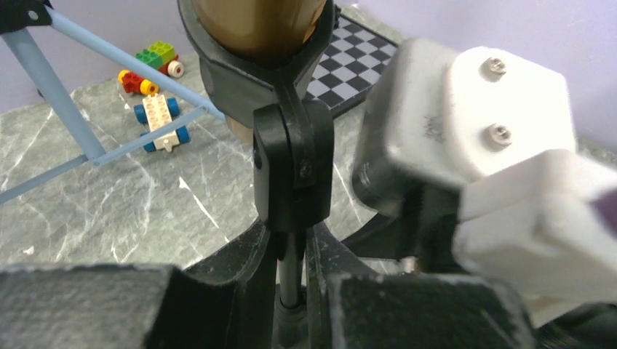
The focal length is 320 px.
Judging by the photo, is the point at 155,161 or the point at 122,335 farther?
the point at 155,161

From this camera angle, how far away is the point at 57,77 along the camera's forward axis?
0.947 ft

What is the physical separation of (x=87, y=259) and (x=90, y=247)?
0.014 m

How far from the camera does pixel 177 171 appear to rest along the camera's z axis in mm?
435

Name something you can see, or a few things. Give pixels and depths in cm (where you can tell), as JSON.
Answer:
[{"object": "small black mic stand", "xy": [295, 167], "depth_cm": 7.8}, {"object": "light-blue music stand", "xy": [66, 109], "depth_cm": 30.9}, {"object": "toy brick car", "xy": [153, 61]}, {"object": "gold-brown microphone", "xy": [255, 30], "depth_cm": 7.4}]

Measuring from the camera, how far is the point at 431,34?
0.724m

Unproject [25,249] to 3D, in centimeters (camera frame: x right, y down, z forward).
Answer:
(-31.8, 8.2, 35.1)

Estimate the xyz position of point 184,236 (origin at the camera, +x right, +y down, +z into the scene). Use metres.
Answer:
(-0.148, 0.072, 0.375)

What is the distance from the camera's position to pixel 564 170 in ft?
0.215

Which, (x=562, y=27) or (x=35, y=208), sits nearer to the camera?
(x=35, y=208)

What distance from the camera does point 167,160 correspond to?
0.446 metres

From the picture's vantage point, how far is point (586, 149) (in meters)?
0.536

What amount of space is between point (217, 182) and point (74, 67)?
32.3 cm

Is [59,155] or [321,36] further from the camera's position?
[59,155]

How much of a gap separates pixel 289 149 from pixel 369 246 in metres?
0.121

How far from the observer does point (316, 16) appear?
81 mm

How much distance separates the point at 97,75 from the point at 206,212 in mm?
346

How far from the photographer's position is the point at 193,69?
583 mm
